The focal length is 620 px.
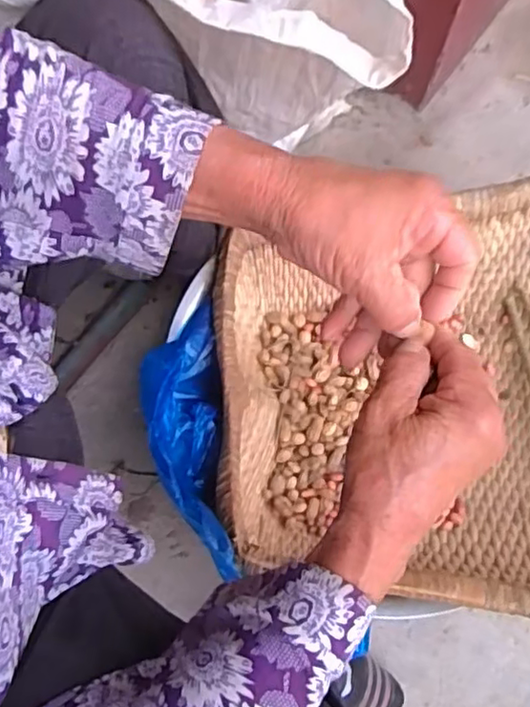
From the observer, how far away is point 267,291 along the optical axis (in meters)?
0.737

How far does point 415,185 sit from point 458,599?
354 millimetres

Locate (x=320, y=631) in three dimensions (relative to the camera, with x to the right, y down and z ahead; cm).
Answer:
(2.6, 13.0, 26.4)

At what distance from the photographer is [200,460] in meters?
0.596

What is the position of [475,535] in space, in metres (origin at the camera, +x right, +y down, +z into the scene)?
(0.213, 0.193, 0.612)

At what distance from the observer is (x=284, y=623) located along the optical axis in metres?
0.267

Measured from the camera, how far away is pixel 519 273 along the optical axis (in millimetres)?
718

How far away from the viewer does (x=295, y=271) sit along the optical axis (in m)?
0.729

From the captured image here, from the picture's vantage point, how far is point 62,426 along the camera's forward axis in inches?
16.56

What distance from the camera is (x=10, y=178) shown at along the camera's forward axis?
330 millimetres

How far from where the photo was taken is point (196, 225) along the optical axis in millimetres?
652

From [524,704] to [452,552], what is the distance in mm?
253

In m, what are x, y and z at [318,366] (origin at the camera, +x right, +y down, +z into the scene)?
(0.057, 0.026, 0.689)

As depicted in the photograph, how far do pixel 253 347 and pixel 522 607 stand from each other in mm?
380

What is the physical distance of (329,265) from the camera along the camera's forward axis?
1.053ft
